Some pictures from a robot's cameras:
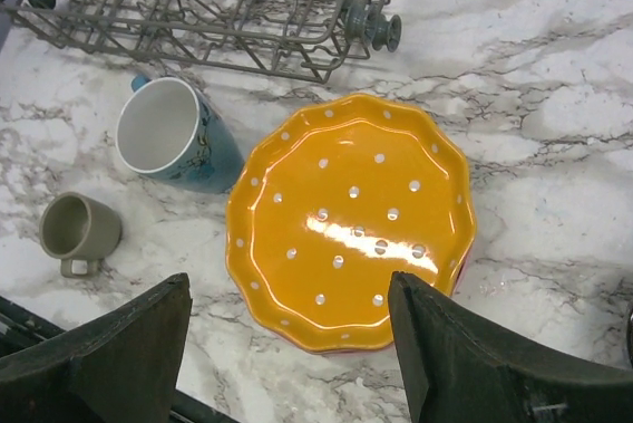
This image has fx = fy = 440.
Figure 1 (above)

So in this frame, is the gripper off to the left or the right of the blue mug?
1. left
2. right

2.

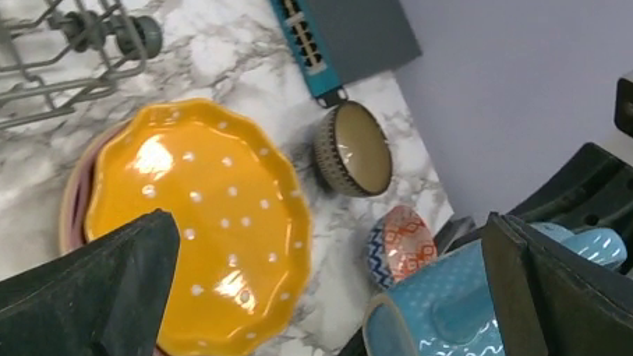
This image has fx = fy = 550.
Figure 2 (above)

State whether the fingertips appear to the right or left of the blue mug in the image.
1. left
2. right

1.

